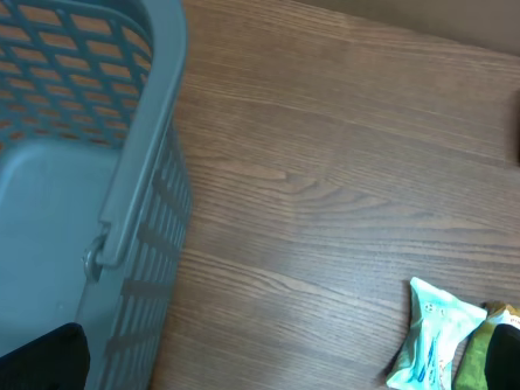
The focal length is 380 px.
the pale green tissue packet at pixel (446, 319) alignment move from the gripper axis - 0.178 m to the right, then 0.209 m down
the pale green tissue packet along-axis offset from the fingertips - 0.242 m
